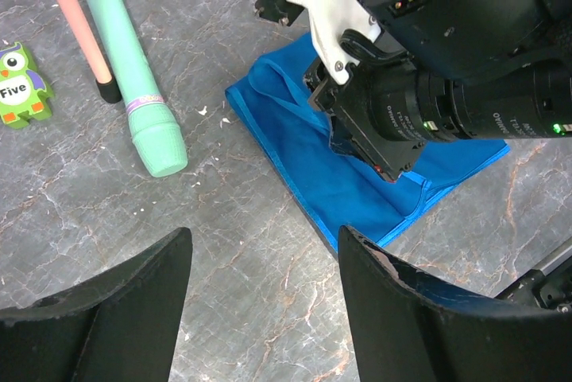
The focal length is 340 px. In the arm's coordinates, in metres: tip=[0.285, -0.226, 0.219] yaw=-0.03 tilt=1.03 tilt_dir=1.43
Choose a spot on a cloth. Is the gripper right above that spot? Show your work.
Cloth: pixel (340, 191)
Going straight down, the gripper lands at: (230, 239)
Offset right in the image ~ 0.120 m
Offset up in the image ~ 0.051 m
Image right, in the arm's axes = (cos(yaw), sin(yaw)) = (cos(-0.03), sin(-0.03)) = (1.000, -0.030)
Image up, in the arm's axes = (-sin(yaw), cos(yaw)) = (0.030, 1.000)
Move = offset right * image right + offset up * image up = 0.120 * (1.000, -0.030) + 0.051 * (0.030, 1.000) = (0.122, 0.047) m
Goal = tip + move = (0.285, -0.226) + (0.122, 0.047) = (0.407, -0.179) m
Length of the move = sqrt(0.122**2 + 0.047**2) = 0.131 m
Lined up (within 0.02 m)? 0.131 >= 0.02, so no
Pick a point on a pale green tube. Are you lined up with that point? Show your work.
Pale green tube: pixel (153, 125)
Going straight down, the gripper lands at: (230, 239)
Offset right in the image ~ -0.072 m
Offset up in the image ~ 0.100 m
Image right, in the arm's axes = (cos(yaw), sin(yaw)) = (cos(-0.03), sin(-0.03)) = (1.000, -0.030)
Image up, in the arm's axes = (-sin(yaw), cos(yaw)) = (0.030, 1.000)
Move = offset right * image right + offset up * image up = -0.072 * (1.000, -0.030) + 0.100 * (0.030, 1.000) = (-0.069, 0.102) m
Goal = tip + move = (0.285, -0.226) + (-0.069, 0.102) = (0.216, -0.124) m
Length of the move = sqrt((-0.069)**2 + 0.102**2) = 0.123 m
Lined up (within 0.02 m)? 0.123 >= 0.02, so no
